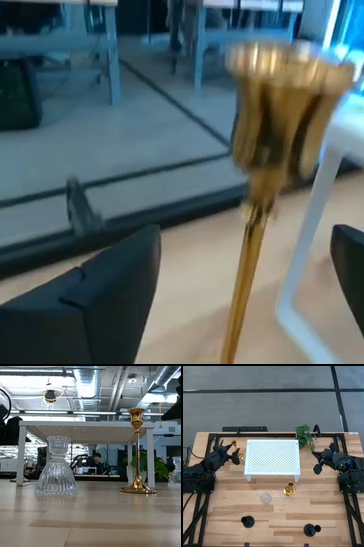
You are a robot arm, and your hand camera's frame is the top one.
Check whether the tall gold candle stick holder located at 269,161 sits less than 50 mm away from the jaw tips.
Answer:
Yes.
